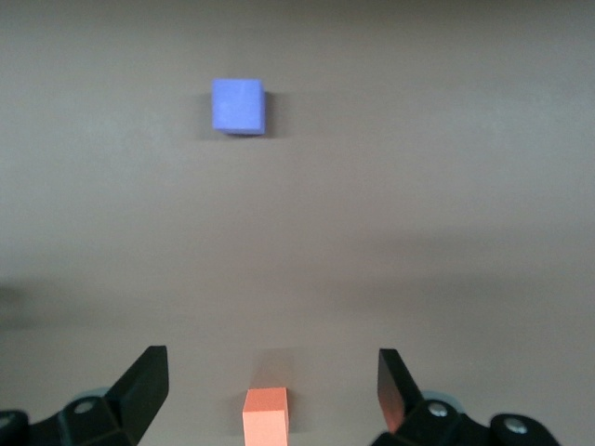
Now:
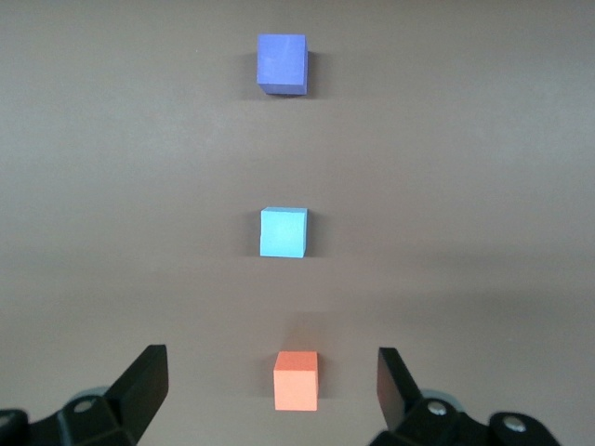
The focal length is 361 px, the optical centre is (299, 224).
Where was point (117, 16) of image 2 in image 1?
[64, 55]
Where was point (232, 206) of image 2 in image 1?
[194, 247]
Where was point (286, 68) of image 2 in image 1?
[242, 112]
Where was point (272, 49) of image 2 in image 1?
[227, 93]
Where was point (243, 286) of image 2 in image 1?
[208, 326]
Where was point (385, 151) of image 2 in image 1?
[344, 188]
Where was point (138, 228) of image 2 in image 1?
[95, 272]
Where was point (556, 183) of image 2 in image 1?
[507, 213]
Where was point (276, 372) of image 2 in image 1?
[245, 412]
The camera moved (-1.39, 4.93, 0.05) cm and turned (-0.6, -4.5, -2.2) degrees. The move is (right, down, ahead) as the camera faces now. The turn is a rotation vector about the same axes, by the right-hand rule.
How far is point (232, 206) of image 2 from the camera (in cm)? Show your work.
Same point in image 1: (194, 247)
Lens distortion: small
Without the rotation = (194, 247) rotated by (0.6, 4.5, 2.2) degrees = (223, 239)
Shift in y = 239 − 206 = 33 px
Pixels from centre = 239 − 224 = 15 px
Depth = (focal length × move down − pixels from centre × move ahead) / shift = (361 × 4.93 − 15 × 0.05) / 33 = (1779.73 − 0.75) / 33 = 1778.98 / 33 = 53.9 cm
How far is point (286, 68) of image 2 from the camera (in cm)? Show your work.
Same point in image 1: (242, 112)
Lens distortion: small
Without the rotation = (242, 112) rotated by (0.6, 4.5, 2.2) degrees = (275, 107)
Shift in y = 107 − 68 = 39 px
Pixels from centre = 107 − 224 = -117 px
Depth = (focal length × move down − pixels from centre × move ahead) / shift = (361 × 4.93 − (-117) × 0.05) / 39 = (1779.73 − (-5.85)) / 39 = 1785.58 / 39 = 45.8 cm
